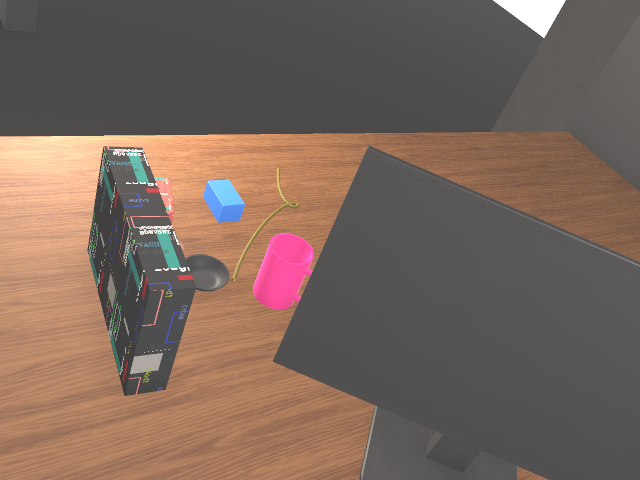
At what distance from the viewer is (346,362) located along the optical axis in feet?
2.685

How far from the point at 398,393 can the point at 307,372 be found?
0.118 m

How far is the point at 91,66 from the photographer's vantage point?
2.879 meters

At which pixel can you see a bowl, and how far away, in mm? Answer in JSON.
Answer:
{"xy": [207, 272], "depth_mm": 1037}

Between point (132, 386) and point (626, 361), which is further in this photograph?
point (132, 386)

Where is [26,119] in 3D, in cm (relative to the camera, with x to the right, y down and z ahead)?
(-109.1, -44.8, 244.6)

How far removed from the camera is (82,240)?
1.006 m

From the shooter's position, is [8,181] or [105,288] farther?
[8,181]

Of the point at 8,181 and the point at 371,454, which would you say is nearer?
the point at 371,454

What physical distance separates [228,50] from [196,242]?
101.52 inches

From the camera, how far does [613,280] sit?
2.187ft

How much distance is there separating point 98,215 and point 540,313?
0.596m

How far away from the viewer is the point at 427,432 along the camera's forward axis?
3.055 ft

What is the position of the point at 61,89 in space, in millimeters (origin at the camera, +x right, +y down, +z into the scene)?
(-1049, -610, 2669)

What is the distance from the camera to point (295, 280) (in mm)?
998

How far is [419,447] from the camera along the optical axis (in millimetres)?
906

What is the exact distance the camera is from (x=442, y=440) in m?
0.871

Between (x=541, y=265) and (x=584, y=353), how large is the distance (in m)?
0.128

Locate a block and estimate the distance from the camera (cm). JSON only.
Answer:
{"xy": [223, 200], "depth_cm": 113.1}
